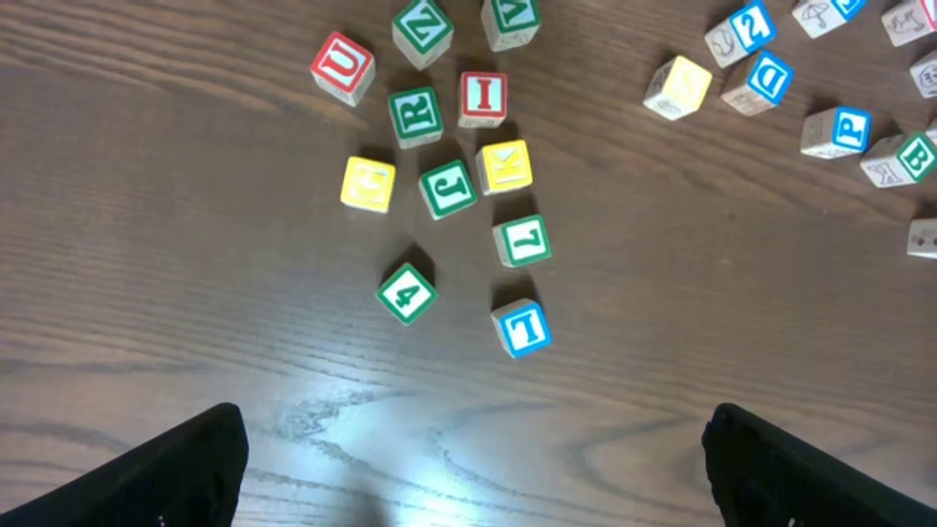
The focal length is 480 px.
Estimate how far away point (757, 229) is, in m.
0.38
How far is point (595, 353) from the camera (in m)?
0.36
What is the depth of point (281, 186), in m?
0.33
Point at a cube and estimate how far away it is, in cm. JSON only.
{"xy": [681, 81], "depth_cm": 33.4}
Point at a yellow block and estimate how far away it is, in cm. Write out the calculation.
Location: (369, 174)
Endpoints: (344, 179), (391, 190)
Size in the image = sqrt((391 - 344)^2 + (190 - 179)^2) = 48 px
True size: about 3.1 cm
Distance from the camera = focal length * true size / size in the image = 480 * 3.1 / 48 = 31.0 cm
